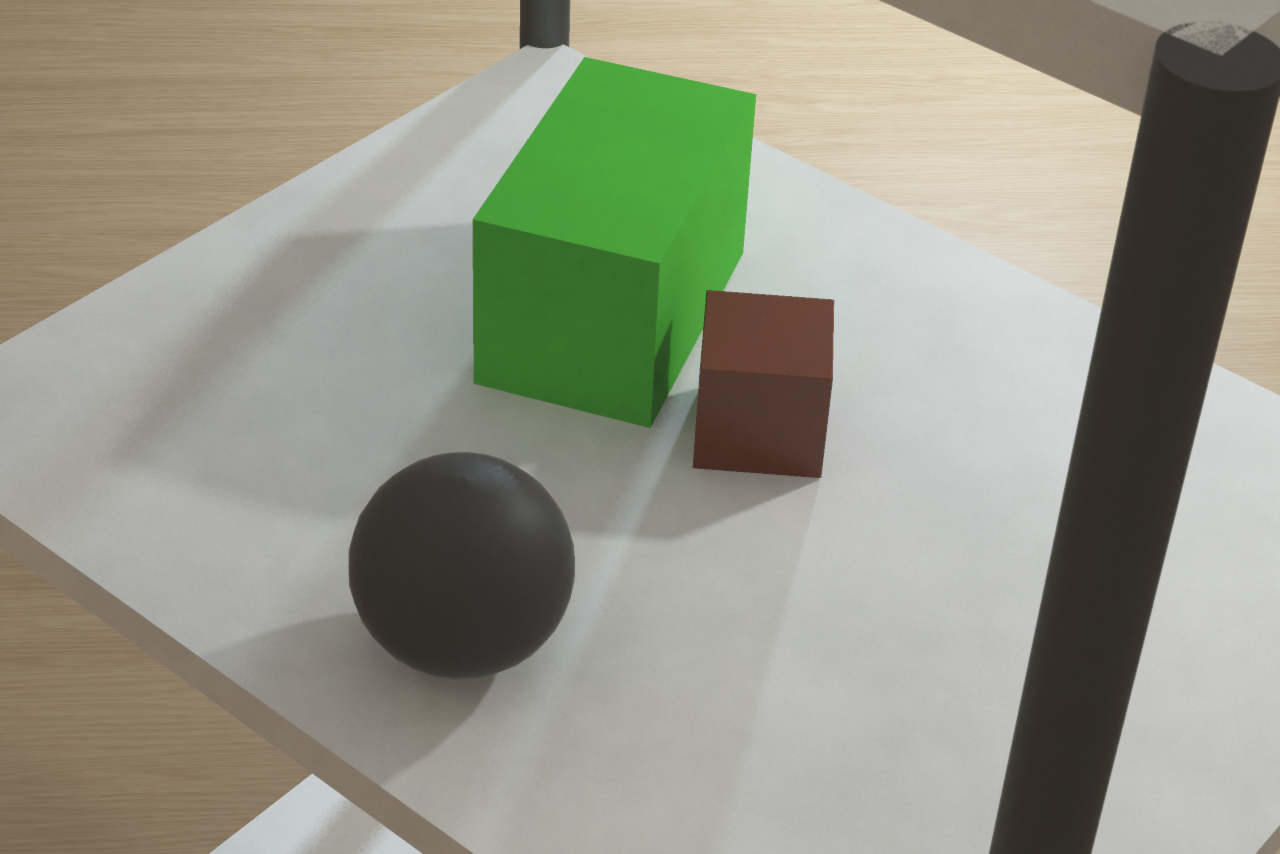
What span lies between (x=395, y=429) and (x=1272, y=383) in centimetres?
63.0

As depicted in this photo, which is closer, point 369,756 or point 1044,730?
point 1044,730

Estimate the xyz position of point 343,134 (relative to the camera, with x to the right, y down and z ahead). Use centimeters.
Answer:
(-16.2, -16.0, 132.2)

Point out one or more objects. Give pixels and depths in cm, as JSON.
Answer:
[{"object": "block", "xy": [764, 384], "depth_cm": 65.8}]

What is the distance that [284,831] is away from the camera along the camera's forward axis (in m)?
0.932

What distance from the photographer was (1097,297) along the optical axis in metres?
1.237

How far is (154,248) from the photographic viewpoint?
123.7 centimetres

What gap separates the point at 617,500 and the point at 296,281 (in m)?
0.137

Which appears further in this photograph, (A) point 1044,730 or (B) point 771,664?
(B) point 771,664

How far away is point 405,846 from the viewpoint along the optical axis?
929mm

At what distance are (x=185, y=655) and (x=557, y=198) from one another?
0.163m

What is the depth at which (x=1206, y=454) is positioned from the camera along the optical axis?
0.693m

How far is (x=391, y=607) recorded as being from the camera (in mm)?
583

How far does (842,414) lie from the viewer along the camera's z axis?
2.297 feet

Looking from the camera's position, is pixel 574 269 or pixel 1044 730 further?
pixel 574 269

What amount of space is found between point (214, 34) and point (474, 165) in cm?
65.1

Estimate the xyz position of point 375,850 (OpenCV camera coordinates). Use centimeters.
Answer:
(-10.1, 16.2, 92.7)

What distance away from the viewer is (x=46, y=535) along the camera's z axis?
0.649 metres
